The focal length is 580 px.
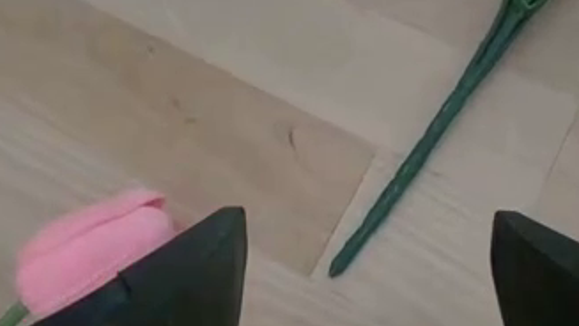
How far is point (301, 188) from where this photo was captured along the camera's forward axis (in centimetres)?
18.7

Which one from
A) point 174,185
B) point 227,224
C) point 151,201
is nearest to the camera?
point 227,224

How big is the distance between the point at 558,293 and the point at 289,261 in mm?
107

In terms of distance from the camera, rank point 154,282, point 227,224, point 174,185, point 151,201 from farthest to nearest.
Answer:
point 174,185 > point 151,201 > point 227,224 > point 154,282

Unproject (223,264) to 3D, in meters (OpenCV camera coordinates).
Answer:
(-0.010, 0.015, 0.086)

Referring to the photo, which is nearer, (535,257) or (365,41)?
(535,257)

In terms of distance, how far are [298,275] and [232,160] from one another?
44 mm

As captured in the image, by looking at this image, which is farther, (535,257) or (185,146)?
(185,146)

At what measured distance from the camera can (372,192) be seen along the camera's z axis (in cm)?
18.4

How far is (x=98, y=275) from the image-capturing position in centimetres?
15.9

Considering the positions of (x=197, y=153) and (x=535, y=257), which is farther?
(x=197, y=153)

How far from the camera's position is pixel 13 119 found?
210mm

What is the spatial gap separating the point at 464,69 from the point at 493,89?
0.01 m

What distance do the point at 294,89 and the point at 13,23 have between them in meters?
0.12

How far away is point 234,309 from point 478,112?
12.4cm

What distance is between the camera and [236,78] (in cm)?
20.3

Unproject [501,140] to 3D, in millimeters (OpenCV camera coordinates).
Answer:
(70, -7, 184)

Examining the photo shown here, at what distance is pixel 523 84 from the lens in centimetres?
18.9

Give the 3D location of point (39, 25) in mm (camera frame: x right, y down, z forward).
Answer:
(-96, -53, 222)

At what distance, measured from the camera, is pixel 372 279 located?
0.17m

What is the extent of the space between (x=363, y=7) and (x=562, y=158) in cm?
8.6

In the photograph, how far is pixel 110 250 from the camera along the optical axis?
0.527 ft

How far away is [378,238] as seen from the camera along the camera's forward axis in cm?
17.9
